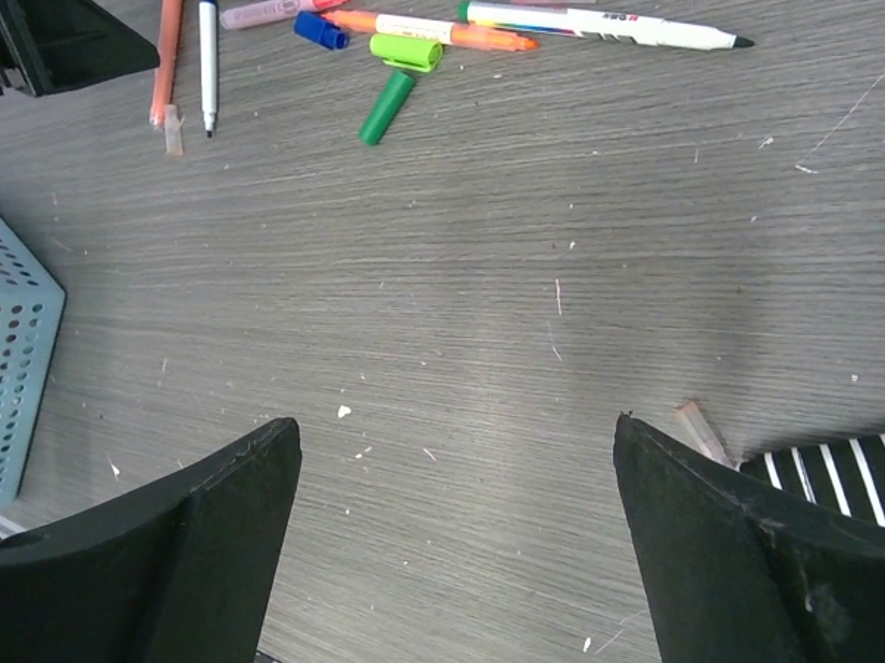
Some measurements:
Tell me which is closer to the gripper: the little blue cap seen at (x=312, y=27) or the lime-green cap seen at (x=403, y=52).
the lime-green cap
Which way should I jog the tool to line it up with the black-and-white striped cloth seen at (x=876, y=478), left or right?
right
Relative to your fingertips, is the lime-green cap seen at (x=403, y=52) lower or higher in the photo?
higher
